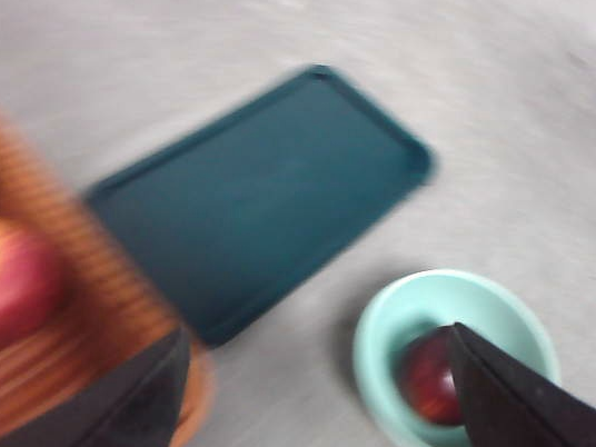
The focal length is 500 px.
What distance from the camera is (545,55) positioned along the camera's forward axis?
529mm

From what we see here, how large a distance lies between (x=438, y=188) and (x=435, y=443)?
0.21 m

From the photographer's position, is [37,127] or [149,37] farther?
[149,37]

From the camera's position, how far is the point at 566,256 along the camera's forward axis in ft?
1.33

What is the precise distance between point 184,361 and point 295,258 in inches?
10.44

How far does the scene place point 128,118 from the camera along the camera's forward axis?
1.461 feet

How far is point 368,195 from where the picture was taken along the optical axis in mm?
417

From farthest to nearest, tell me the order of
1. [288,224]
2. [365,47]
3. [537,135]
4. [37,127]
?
[365,47] > [537,135] > [37,127] > [288,224]

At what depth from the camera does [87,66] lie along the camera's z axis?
0.47 meters

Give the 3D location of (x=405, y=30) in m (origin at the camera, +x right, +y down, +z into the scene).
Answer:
(0.114, -0.206, 0.533)

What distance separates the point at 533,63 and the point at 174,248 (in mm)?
411

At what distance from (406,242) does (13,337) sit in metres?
0.27

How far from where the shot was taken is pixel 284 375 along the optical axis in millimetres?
343

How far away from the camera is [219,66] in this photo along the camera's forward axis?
0.48m

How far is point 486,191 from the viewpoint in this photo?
16.99 inches

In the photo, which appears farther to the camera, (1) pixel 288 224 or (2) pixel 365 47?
(2) pixel 365 47

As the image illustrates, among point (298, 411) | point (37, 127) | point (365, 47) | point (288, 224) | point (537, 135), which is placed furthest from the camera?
point (365, 47)

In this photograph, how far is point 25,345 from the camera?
1.088ft

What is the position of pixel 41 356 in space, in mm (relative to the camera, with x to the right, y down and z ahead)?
(-162, 84, 330)

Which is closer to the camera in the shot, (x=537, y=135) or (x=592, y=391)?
(x=592, y=391)

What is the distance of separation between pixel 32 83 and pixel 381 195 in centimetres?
32.1

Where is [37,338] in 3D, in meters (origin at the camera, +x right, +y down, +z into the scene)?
(-0.167, 0.074, 0.334)

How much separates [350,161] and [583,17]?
363 millimetres
